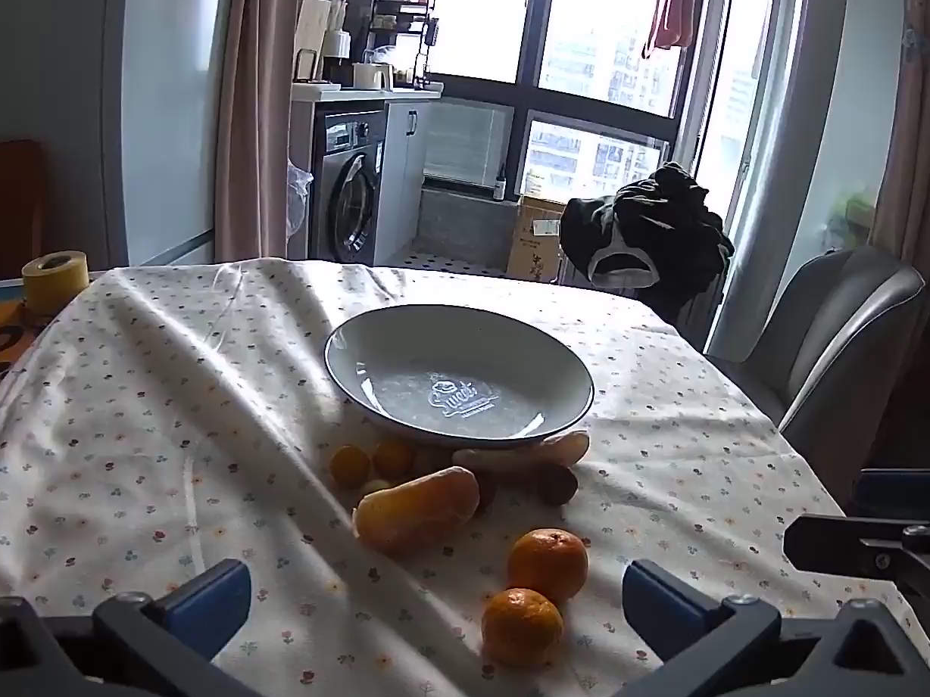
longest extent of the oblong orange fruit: 7.5 cm.
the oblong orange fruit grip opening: 3.8 cm.
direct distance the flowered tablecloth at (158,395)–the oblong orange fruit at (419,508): 23.8 cm.
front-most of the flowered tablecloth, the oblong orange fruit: The oblong orange fruit.
